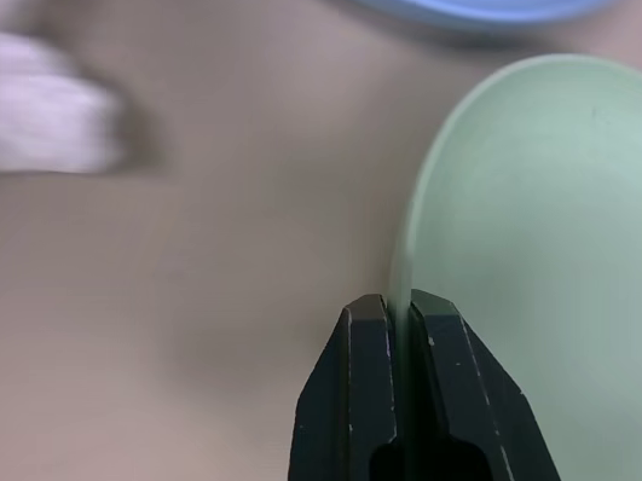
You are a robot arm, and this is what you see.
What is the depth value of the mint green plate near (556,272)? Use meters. Around 0.141 meters
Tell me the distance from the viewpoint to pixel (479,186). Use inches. Around 5.3 inches
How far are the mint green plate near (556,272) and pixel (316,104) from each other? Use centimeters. Around 9.0 centimeters
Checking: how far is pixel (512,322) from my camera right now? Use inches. Around 5.0 inches
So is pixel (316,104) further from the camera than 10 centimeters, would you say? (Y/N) Y
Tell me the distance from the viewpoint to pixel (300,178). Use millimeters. Around 144 millimeters
